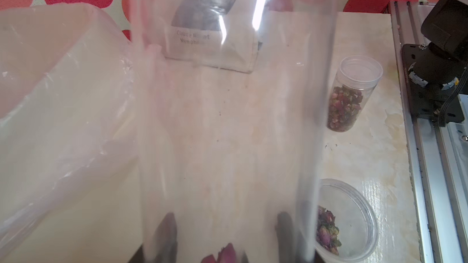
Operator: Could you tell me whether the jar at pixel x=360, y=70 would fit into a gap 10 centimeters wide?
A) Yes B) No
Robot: A) Yes
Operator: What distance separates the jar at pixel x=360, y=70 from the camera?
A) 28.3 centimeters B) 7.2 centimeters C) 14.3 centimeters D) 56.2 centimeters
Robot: A) 28.3 centimeters
